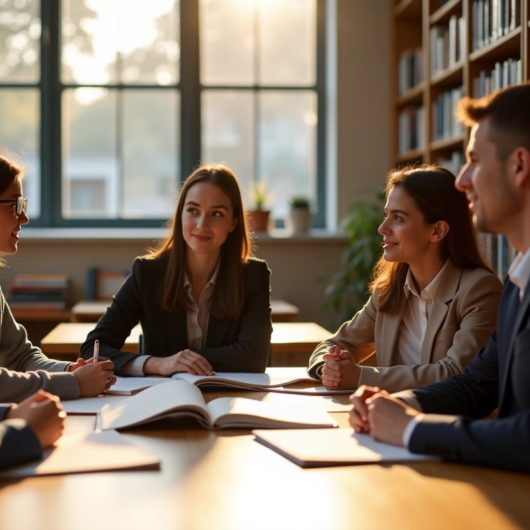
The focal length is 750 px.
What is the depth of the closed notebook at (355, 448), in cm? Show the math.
Opposite edges: (253, 431), (435, 459)
Actual size ≈ 31.3 cm
Size in the image = sqrt((435 - 253)^2 + (459 - 431)^2) = 184 px
Depth = focal length * actual size / size in the image = 750 * 31.3 / 184 = 127.6 cm
